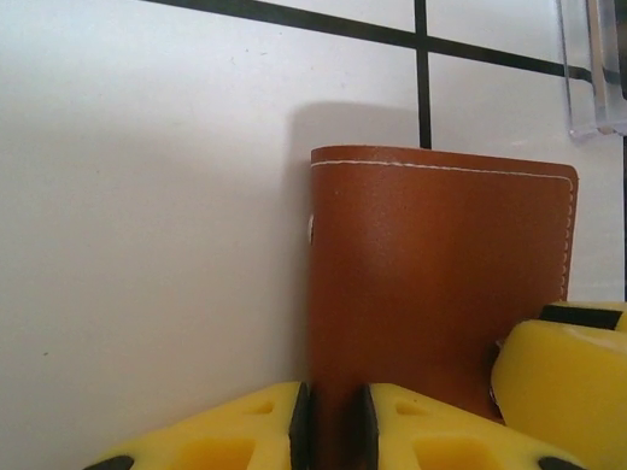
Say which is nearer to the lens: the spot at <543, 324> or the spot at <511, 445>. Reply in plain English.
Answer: That's the spot at <511, 445>.
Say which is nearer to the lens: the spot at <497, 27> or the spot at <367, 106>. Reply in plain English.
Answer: That's the spot at <367, 106>.
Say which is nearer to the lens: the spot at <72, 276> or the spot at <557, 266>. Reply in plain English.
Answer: That's the spot at <72, 276>.
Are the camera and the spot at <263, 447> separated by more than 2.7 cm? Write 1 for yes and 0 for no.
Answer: 1
